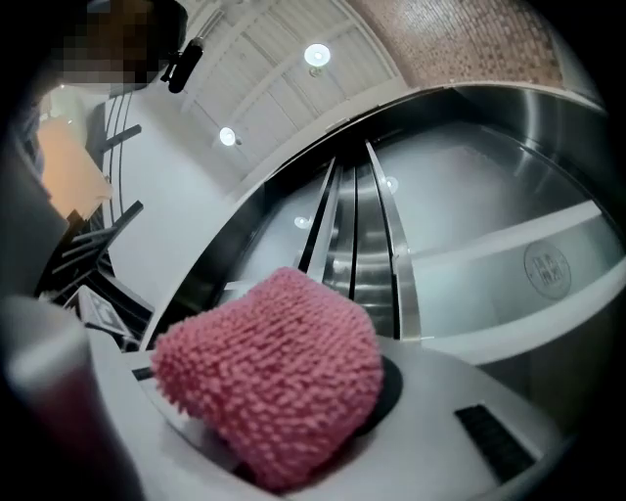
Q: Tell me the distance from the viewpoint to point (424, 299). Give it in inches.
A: 9.2 inches
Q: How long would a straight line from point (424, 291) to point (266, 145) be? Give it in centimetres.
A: 509.6 centimetres
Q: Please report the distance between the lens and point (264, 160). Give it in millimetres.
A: 3776 millimetres
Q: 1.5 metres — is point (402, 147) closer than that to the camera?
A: yes
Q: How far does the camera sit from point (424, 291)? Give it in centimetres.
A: 24.3 centimetres
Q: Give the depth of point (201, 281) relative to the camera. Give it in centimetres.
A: 77.7 centimetres
